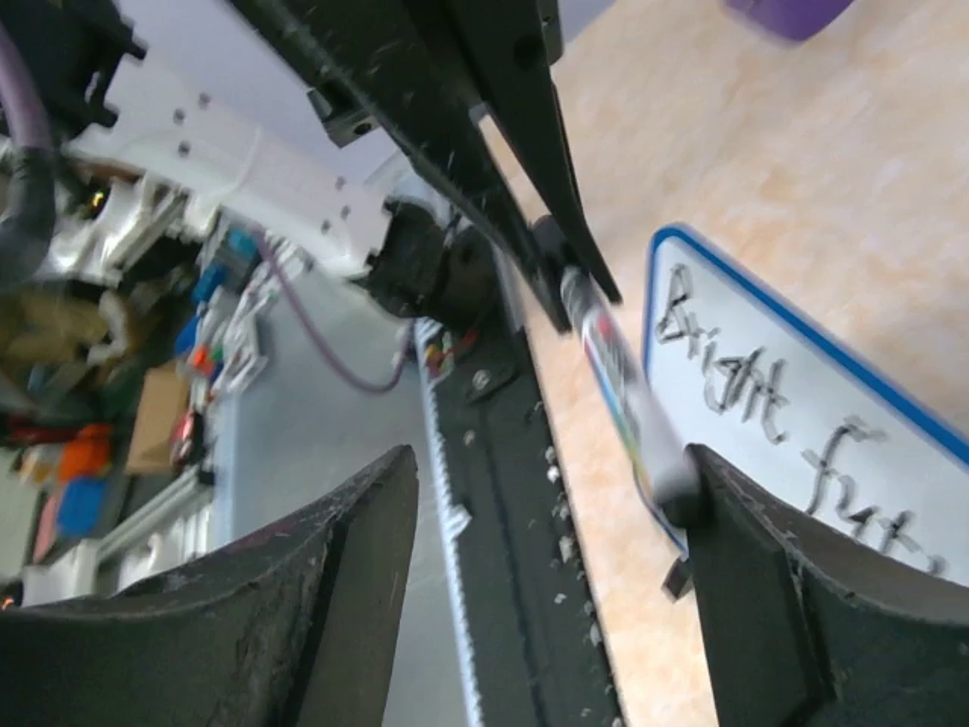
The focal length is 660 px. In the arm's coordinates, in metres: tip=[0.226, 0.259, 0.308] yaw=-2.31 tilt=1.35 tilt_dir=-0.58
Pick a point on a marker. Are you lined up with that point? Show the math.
Marker: pixel (665, 468)
Spot straight below the gripper: (856, 584)
Offset right in the image ≈ 0.027 m (measured parallel to the ground, though from here the point appears left of the landing spot)
Offset up in the image ≈ -0.006 m (measured parallel to the ground, though from here the point appears above the landing spot)
Image right, in the arm's axes = (cos(yaw), sin(yaw)) = (cos(-2.31), sin(-2.31)) = (-0.674, -0.739)
Image up, in the arm's axes = (-sin(yaw), cos(yaw)) = (0.739, -0.674)
Move = offset right × image right + offset up × image up = 0.027 × (-0.674, -0.739) + (-0.006) × (0.739, -0.674) = (-0.023, -0.016) m
Goal = tip + move = (0.226, 0.259) + (-0.023, -0.016) = (0.203, 0.243) m
Distance to move = √((-0.023)² + (-0.016)²) = 0.028 m
Lined up (within 0.02 m)? 0.028 ≥ 0.02, so no
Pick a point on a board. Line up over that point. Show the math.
Board: pixel (768, 394)
Spot straight below the gripper: (856, 584)
Offset right in the image ≈ 0.009 m (measured parallel to the ground, though from here the point appears left of the landing spot)
Offset up in the image ≈ 0.063 m
Image right, in the arm's axes = (cos(yaw), sin(yaw)) = (cos(-2.31), sin(-2.31)) = (-0.674, -0.739)
Image up, in the arm's axes = (-sin(yaw), cos(yaw)) = (0.739, -0.674)
Move = offset right × image right + offset up × image up = 0.009 × (-0.674, -0.739) + 0.063 × (0.739, -0.674) = (0.040, -0.049) m
Goal = tip + move = (0.226, 0.259) + (0.040, -0.049) = (0.266, 0.210) m
Distance to move = √(0.040² + (-0.049)²) = 0.063 m
Lined up before moving (within 0.02 m)? 0.063 ≥ 0.02, so no
